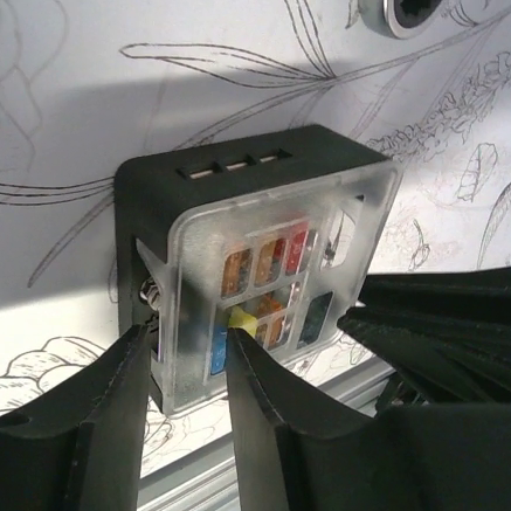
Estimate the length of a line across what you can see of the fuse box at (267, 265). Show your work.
Physical span ≈ 9.4 cm
Endpoints: (119, 293), (376, 246)
Span in pixels = √((376 - 119)² + (293 - 246)²) = 261 px
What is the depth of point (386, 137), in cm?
19.9
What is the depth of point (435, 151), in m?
0.23
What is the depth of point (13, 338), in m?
0.15
